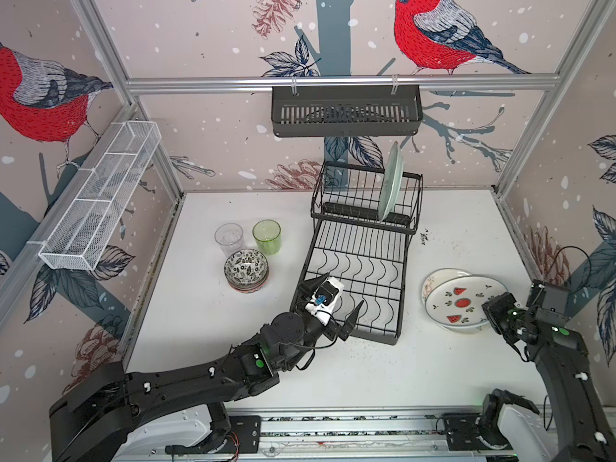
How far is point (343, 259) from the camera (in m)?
1.023
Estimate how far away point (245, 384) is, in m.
0.557
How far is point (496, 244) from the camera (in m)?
1.089
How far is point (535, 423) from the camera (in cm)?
59.1
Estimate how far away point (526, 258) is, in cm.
110.6
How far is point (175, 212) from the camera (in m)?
1.233
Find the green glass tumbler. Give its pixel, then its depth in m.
(268, 239), 0.990 m
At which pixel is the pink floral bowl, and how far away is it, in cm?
(243, 266), 97.4 cm
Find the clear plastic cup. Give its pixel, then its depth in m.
(230, 237), 1.067 m
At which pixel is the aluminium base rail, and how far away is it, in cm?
(257, 448), 72.9 cm
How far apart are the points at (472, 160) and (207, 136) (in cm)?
90.8
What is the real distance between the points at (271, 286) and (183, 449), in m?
0.423
